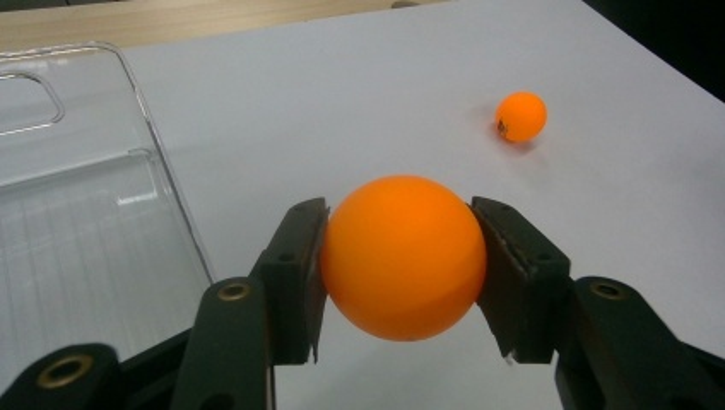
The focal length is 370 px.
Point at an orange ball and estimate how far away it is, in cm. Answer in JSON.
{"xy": [404, 246], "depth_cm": 6.6}
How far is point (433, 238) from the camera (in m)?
0.068
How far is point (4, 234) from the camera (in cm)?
19.8
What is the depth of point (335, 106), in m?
0.300
